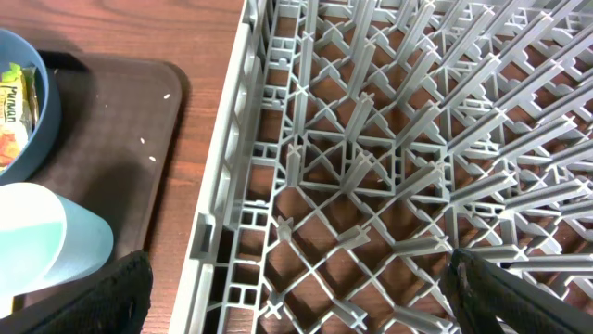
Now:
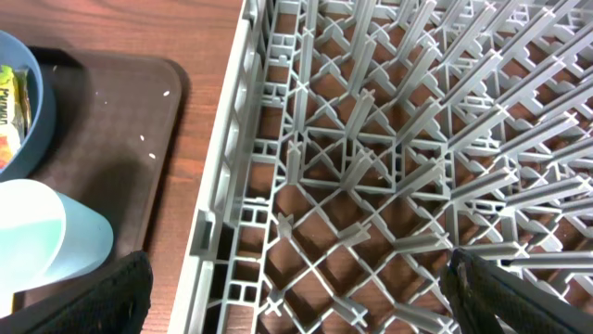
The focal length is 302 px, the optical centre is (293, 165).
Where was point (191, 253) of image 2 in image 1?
[191, 256]
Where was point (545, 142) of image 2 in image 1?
[544, 145]
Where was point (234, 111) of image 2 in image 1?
[235, 115]
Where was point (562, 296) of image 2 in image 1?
[562, 298]
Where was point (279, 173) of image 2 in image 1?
[279, 176]
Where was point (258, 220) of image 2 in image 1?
[257, 223]
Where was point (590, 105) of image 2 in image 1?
[589, 108]
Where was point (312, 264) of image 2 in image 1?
[312, 267]
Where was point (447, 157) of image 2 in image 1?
[447, 160]
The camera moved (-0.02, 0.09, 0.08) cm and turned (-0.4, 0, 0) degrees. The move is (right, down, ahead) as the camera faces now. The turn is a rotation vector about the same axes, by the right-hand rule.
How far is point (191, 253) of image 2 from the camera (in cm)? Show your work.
Match in image 1: (191, 256)
Lens distortion: small
Without the rotation = (191, 256) rotated by (0.4, 0, 0) degrees = (191, 254)
Parallax in y = 254 - 253 = 1 px, too small to triangulate
Depth ~ 18.6 cm
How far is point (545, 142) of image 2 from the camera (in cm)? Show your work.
Match in image 1: (544, 145)
Lens distortion: small
Without the rotation = (544, 145) rotated by (0.4, 0, 0) degrees = (544, 143)
Parallax in x = 544 - 545 = -1 px, too small to triangulate
Depth ~ 31.0 cm
